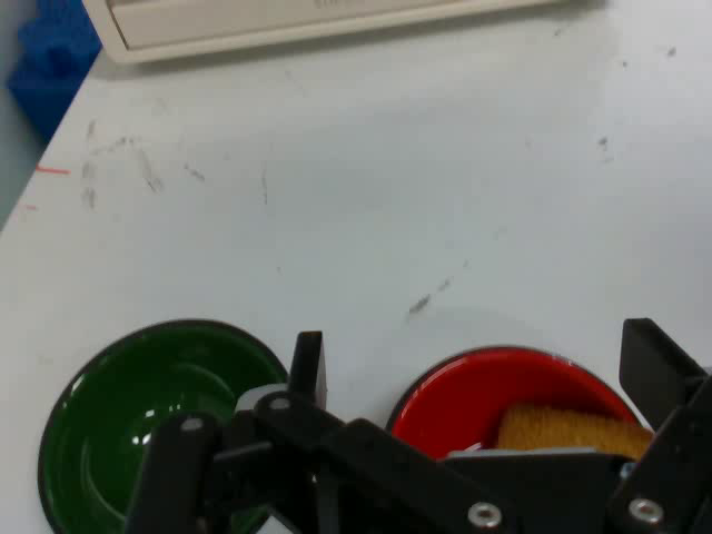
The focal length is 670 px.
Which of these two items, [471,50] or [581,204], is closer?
[581,204]

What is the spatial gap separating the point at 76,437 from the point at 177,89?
14.12 inches

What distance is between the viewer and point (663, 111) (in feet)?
1.955

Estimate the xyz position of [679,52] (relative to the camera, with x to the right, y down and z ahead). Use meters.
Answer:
(0.301, -0.200, 0.635)

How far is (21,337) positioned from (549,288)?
1.320 feet

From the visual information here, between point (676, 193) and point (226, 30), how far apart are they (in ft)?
1.385

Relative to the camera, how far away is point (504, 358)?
0.417 m

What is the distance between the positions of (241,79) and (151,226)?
7.28 inches

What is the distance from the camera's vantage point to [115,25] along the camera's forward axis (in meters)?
0.610

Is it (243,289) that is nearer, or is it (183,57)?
(243,289)

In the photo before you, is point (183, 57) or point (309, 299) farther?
point (183, 57)

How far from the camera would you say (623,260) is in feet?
1.692

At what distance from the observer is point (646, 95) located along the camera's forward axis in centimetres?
60.8

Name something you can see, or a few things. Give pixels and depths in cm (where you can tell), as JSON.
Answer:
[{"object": "green bowl", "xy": [151, 418]}, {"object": "bread", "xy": [569, 433], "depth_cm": 40.0}, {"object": "red bowl", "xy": [490, 391], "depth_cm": 42.8}]

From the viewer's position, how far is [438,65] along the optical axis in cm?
65.0

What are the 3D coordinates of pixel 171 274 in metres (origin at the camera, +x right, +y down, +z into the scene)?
(-0.148, 0.006, 0.540)

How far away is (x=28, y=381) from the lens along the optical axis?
19.65 inches

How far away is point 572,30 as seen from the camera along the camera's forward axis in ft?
2.171
